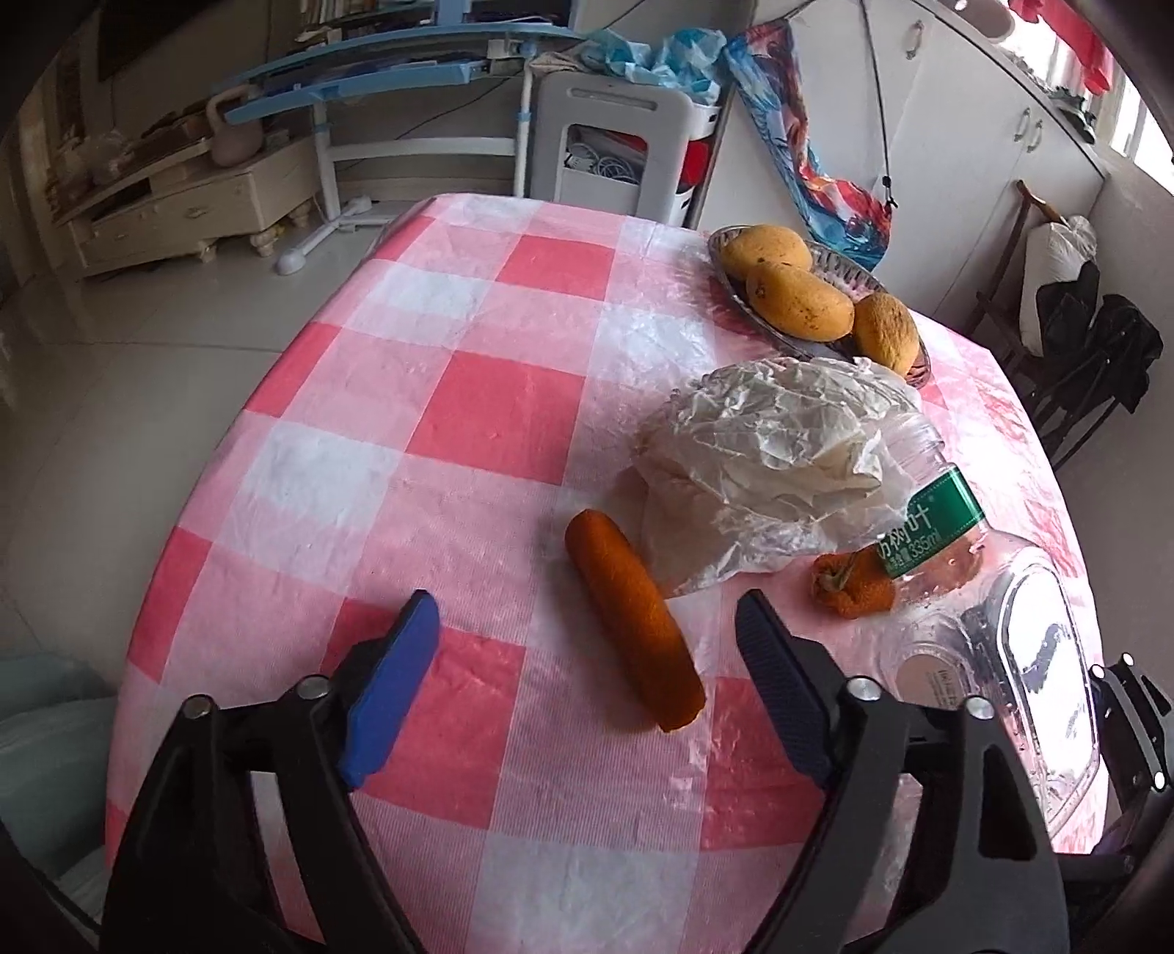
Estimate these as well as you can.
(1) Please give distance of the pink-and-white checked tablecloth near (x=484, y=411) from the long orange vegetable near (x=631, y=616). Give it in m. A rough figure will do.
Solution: About 0.09 m, straight-line.
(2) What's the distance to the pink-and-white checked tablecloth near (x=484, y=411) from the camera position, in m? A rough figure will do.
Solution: It's roughly 0.16 m from the lens.
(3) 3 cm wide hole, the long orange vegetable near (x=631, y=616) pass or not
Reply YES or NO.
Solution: YES
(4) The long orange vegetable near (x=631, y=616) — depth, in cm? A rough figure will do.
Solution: 11 cm or so.
